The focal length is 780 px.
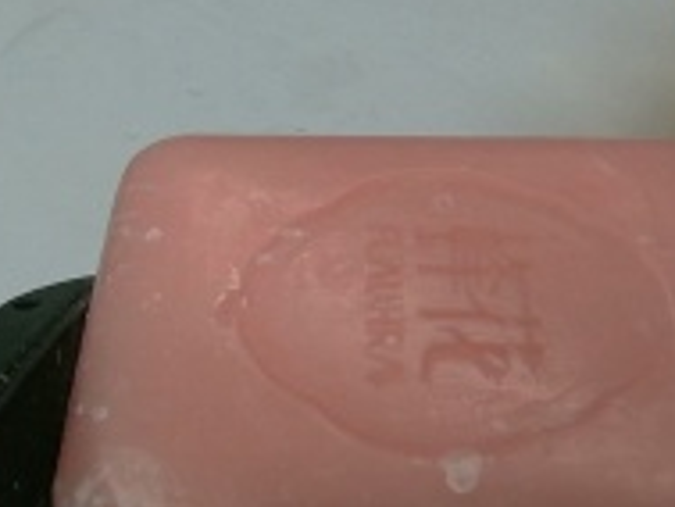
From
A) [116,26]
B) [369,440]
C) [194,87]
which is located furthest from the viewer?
[116,26]

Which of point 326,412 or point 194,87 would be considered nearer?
point 326,412

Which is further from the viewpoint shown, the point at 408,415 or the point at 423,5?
the point at 423,5

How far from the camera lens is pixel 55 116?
9.01 inches

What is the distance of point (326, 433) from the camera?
0.071m

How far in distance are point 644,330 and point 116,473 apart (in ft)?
0.172

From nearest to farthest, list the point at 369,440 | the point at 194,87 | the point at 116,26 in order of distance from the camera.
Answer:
the point at 369,440 < the point at 194,87 < the point at 116,26

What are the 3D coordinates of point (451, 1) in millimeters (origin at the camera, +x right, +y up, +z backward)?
(35, 76, -237)

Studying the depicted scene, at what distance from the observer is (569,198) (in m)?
0.085

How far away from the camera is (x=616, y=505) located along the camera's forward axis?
67mm

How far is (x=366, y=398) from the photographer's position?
0.073 meters

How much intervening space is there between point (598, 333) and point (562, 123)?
0.444 feet

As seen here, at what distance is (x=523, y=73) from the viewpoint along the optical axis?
214 mm

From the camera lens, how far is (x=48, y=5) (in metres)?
0.264

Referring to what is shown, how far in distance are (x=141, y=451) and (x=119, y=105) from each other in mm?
174

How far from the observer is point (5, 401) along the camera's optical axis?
0.230ft

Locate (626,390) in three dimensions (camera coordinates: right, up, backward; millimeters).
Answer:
(28, -13, -72)

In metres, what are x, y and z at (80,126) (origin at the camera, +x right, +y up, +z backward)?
(-0.073, 0.036, -0.224)

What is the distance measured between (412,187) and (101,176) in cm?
14.5

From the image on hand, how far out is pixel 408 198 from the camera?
0.085 metres

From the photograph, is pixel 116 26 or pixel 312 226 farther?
pixel 116 26

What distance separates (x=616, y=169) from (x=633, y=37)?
0.148 metres
